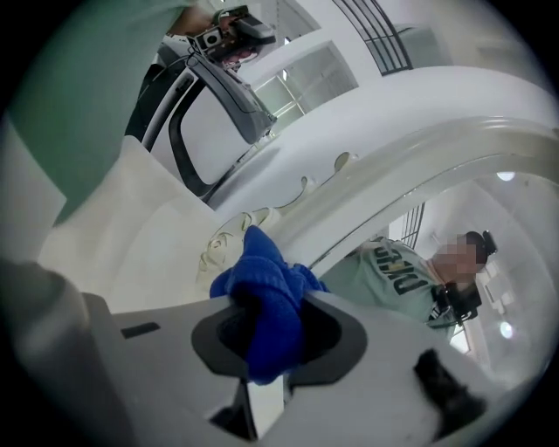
Q1. Say whether the blue cloth is located less than 0.059 m from the camera that shot this. Write 1 for yes and 0 for no.
A1. 0

